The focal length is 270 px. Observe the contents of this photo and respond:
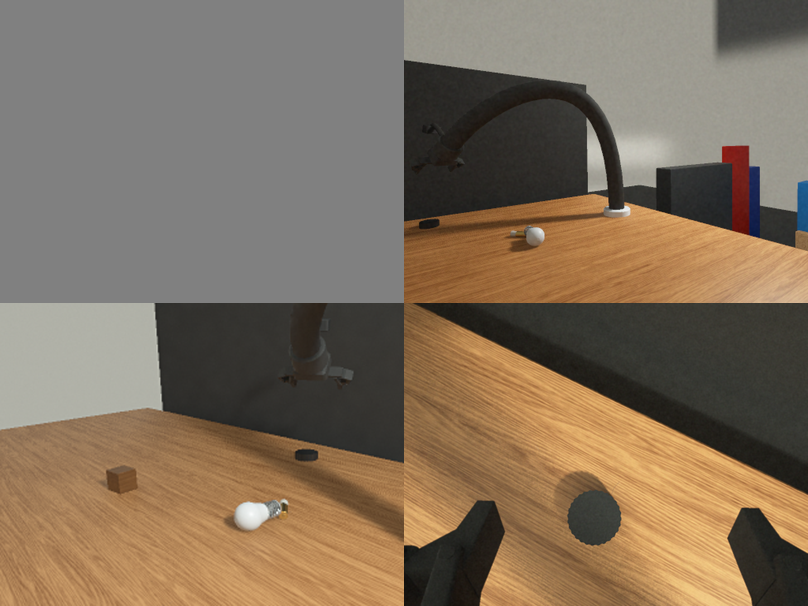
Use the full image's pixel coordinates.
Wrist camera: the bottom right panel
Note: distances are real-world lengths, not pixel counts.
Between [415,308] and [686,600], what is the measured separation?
0.432 metres

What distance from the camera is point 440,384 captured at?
300 mm

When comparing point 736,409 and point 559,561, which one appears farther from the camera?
point 736,409

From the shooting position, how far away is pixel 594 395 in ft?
0.953

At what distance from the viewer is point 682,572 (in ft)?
0.836

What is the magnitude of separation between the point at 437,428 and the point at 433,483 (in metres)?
0.058

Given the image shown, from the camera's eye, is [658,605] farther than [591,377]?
No

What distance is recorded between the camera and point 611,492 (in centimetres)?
27.1

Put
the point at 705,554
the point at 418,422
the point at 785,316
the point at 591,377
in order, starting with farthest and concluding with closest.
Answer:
the point at 591,377
the point at 418,422
the point at 705,554
the point at 785,316

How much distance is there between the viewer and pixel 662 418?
477mm

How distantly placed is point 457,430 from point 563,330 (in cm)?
18.7

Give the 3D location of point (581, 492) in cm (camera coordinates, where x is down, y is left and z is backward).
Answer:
(3.8, 2.4, -27.2)

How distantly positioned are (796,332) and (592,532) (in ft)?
0.739

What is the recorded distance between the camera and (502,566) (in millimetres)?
262

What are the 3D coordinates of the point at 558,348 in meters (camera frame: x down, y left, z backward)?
(-0.164, 0.073, -0.421)

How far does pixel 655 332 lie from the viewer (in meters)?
0.274

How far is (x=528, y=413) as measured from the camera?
28.9 cm
